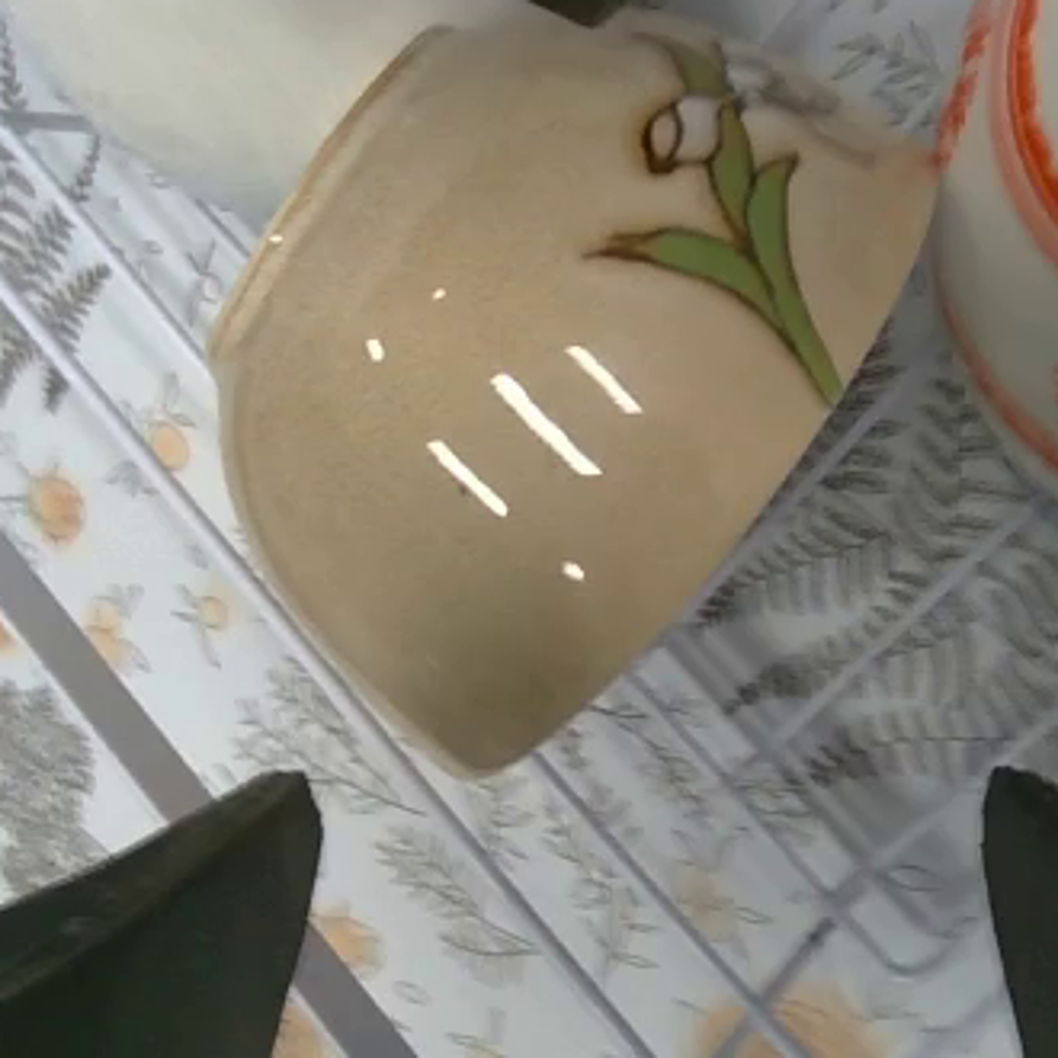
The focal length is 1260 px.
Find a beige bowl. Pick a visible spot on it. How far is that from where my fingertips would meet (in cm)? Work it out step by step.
Where the fingertips would meet: pixel (646, 798), depth ≈ 14.9 cm
Beige bowl: pixel (569, 293), depth ≈ 14.1 cm
Forward = object depth − fingertip depth = 14.1 − 14.9 = -0.8 cm
Right of the fingertips ≈ -0.9 cm
Down from the fingertips ≈ -5.7 cm
Straight-line distance = √(forward² + right² + down²) = √((-0.8)² + (-0.9)² + (-5.7)²) = 5.8 cm
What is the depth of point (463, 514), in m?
0.148
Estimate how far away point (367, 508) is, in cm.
15.4
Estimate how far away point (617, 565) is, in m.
0.144
